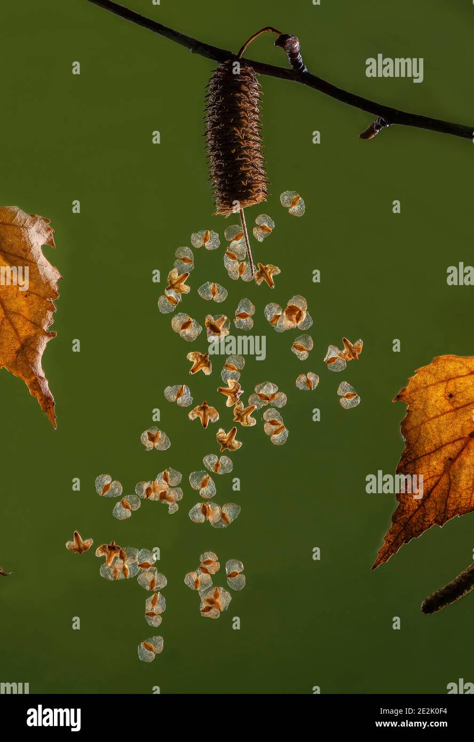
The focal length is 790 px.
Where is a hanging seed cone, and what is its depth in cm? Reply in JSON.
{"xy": [235, 138], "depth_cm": 12.4}
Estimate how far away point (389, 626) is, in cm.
16.5
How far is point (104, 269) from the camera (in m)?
0.164
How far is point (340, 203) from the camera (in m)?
0.165
